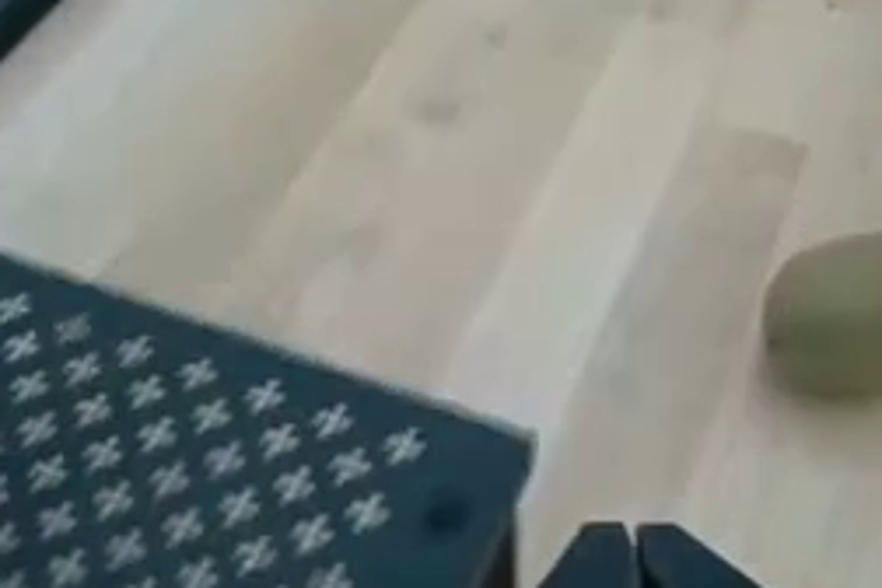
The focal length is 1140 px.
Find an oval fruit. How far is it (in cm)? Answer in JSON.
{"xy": [866, 309], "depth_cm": 36.4}
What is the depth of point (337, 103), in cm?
48.2
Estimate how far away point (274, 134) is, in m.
0.47
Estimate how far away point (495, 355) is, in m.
0.41
